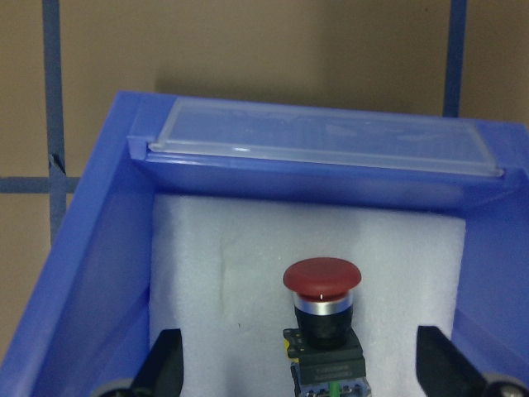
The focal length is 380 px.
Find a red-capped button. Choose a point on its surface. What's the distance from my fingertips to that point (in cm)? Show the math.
Where the fingertips would meet: at (296, 337), depth ≈ 16.0 cm
Red-capped button: at (320, 279), depth ≈ 18.0 cm
Ahead = object depth - fingertip depth = 18.0 - 16.0 = 2.0 cm
Right of the fingertips ≈ 1.3 cm
Down from the fingertips ≈ -2.0 cm
Distance = √(ahead² + right² + down²) = √(2.0² + 1.3² + (-2.0)²) = 3.1 cm
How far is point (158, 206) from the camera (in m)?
0.207
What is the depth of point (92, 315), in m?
0.142
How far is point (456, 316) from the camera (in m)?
0.215
